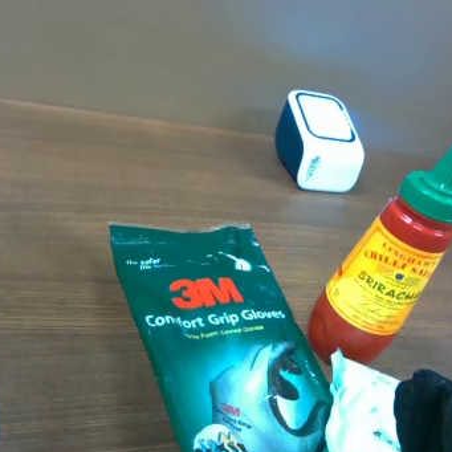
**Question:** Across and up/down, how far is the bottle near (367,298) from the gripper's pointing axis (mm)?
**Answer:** Right 114 mm and down 95 mm

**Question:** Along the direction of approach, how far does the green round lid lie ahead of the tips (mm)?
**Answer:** Approximately 171 mm

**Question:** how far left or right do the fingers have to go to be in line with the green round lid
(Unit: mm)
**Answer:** Right 138 mm

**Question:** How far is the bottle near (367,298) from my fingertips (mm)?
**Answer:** Approximately 231 mm

